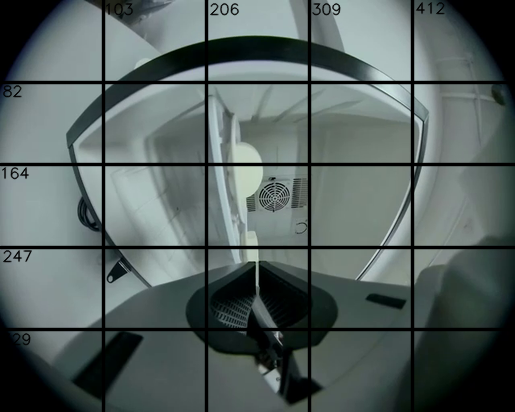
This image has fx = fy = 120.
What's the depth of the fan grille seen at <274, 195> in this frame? about 30.6 cm
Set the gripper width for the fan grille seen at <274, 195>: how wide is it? about 8.0 cm
